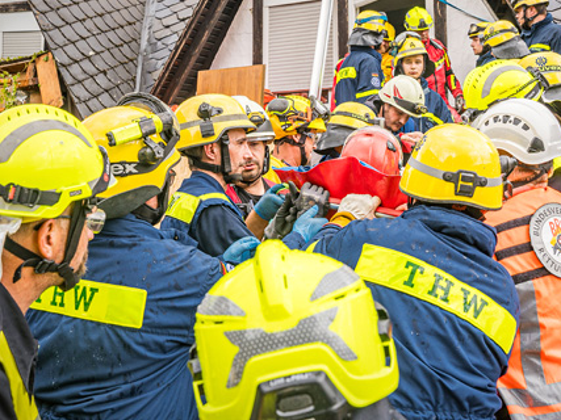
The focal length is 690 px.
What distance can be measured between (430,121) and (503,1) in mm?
4053

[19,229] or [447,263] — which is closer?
[19,229]

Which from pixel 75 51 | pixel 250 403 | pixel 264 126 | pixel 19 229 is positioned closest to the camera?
pixel 250 403

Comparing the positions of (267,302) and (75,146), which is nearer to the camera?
(267,302)

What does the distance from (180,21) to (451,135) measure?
986 cm

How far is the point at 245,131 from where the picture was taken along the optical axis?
4846 mm

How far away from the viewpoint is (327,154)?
18.0ft

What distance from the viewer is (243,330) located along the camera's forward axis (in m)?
1.57

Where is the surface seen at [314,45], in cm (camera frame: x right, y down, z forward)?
(55, -269, 1125)

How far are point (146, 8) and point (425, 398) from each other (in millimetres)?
11490

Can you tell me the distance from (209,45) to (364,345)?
34.8ft

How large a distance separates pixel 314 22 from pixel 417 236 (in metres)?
8.87

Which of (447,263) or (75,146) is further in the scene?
(447,263)

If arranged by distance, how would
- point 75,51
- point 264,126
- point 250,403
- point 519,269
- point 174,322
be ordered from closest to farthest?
point 250,403 < point 174,322 < point 519,269 < point 264,126 < point 75,51

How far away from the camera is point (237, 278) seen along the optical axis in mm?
1694

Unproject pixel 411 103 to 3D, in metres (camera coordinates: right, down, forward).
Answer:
(1.26, -1.03, 6.69)

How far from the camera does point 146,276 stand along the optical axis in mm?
2693

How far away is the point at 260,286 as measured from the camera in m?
1.61

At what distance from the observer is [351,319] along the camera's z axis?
1604 millimetres

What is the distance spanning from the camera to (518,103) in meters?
4.05

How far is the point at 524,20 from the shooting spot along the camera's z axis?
344 inches

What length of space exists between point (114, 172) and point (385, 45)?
25.7ft

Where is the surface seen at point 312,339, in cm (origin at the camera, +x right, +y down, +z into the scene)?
(7, 29, 153)
